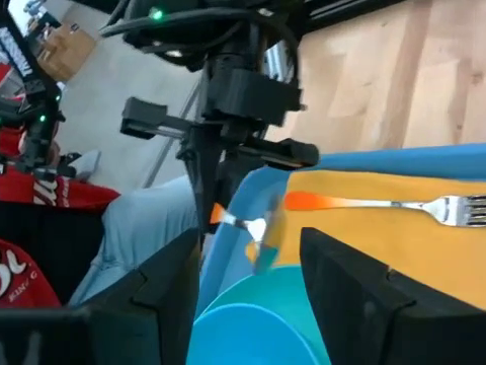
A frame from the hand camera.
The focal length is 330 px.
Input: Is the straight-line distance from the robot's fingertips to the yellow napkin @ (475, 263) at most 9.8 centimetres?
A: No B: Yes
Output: A
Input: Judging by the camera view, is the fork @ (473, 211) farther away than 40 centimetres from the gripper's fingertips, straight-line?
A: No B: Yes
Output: A
